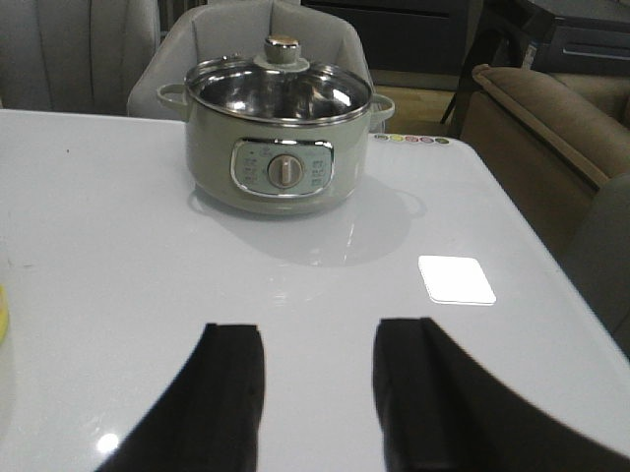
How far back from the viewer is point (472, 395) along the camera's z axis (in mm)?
82

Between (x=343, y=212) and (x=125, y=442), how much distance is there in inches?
23.24

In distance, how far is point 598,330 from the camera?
1.711 feet

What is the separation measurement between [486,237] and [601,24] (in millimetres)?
1411

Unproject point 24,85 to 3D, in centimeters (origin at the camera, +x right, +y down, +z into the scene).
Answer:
(-81.7, -39.6, 138.9)

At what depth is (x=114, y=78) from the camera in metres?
1.39

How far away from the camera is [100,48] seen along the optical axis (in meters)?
1.38

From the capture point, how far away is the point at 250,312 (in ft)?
1.61

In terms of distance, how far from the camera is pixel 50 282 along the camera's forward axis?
1.631 feet

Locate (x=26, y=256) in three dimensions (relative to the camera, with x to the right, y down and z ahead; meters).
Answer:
(-0.308, 0.034, 0.526)

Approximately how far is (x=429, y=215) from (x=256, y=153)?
0.27 m

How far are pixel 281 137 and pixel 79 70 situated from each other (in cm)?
114.0

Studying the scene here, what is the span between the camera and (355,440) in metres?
0.39

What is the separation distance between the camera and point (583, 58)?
1.69m

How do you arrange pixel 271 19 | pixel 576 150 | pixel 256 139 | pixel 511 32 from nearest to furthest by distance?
pixel 256 139 → pixel 271 19 → pixel 576 150 → pixel 511 32

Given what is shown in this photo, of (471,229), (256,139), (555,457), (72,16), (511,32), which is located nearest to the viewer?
(555,457)

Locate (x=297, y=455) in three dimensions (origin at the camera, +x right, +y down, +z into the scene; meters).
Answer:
(-0.011, 0.177, 0.373)

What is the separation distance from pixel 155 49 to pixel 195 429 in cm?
134.5

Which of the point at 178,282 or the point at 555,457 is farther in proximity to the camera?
the point at 178,282

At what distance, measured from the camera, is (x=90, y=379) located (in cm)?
41.1

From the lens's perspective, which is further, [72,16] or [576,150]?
[72,16]

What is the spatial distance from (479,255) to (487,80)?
116.6cm

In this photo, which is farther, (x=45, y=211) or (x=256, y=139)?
(x=45, y=211)
